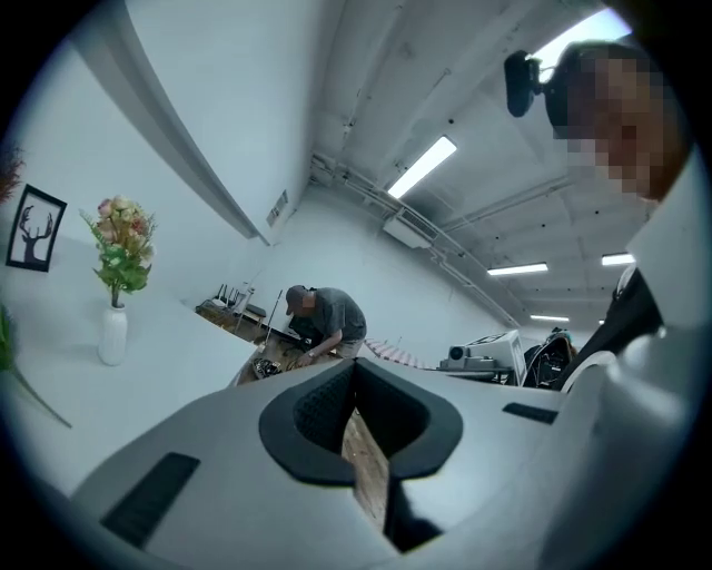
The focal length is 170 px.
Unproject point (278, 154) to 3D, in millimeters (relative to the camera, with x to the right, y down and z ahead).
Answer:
(-804, -1348, 1449)

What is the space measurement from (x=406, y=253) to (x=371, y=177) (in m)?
1.75

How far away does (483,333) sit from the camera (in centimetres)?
416.8

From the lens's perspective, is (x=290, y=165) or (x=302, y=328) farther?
(x=302, y=328)

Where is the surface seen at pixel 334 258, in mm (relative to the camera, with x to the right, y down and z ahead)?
(-380, -415, 3151)

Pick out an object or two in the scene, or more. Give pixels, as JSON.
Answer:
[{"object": "vase", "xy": [112, 335]}]

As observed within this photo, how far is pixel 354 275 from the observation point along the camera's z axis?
3.25 metres

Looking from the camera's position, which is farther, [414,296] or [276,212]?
[414,296]

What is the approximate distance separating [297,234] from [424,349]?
3699 mm

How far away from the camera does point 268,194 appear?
177.1 cm

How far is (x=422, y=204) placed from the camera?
2.80 metres

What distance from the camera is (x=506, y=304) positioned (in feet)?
13.47

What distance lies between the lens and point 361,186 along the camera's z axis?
2809mm

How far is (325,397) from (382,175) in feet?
9.96

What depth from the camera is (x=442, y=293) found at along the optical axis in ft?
12.53

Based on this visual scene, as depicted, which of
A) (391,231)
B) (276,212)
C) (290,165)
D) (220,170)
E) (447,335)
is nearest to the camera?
(220,170)

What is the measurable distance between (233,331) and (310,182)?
2988 mm

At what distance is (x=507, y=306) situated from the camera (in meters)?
4.12
